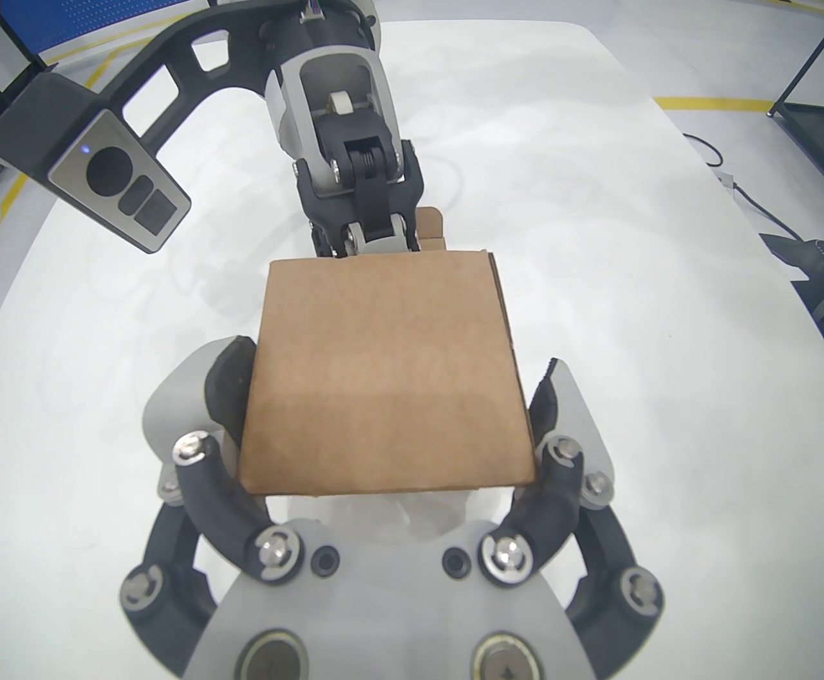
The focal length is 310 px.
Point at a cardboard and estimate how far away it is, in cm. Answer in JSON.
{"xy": [384, 378], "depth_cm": 9.3}
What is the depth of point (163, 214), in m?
0.132
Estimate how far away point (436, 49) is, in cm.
34.2
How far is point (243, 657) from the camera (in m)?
0.045
